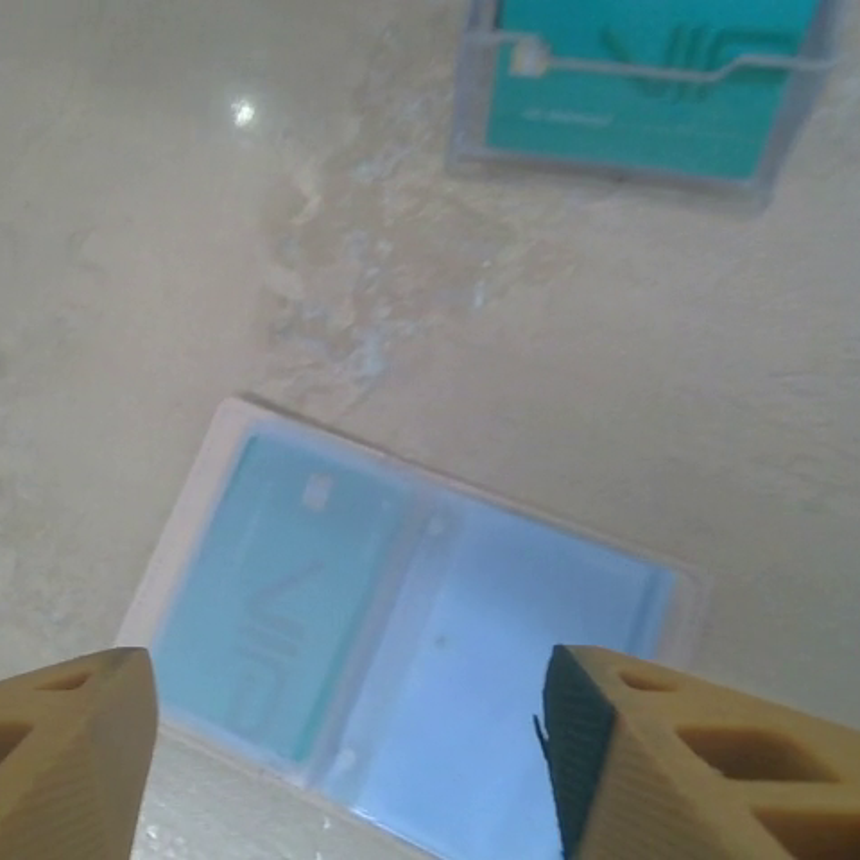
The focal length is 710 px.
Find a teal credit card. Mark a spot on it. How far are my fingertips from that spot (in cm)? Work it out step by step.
Where the fingertips would meet: pixel (353, 680), depth ≈ 9.4 cm
Teal credit card: pixel (613, 120), depth ≈ 22.3 cm
Forward = object depth - fingertip depth = 22.3 - 9.4 = 12.9 cm
Right of the fingertips ≈ 8.4 cm
Down from the fingertips ≈ -13.1 cm
Distance = √(forward² + right² + down²) = √(12.9² + 8.4² + (-13.1)²) = 20.2 cm
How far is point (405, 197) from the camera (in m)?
0.25
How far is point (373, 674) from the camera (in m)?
0.21
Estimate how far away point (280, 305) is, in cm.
24.9
